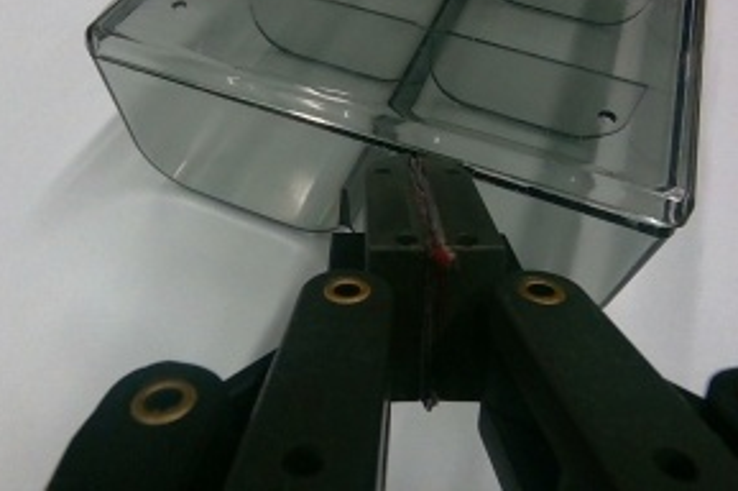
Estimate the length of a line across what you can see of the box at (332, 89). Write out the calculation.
True size ≈ 12.8 cm
Edges: (111, 89), (698, 89)
Size in pixels = 698 - 111 = 587 px
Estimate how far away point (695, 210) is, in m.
0.151
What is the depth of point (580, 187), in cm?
9.6
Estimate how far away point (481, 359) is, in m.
0.077
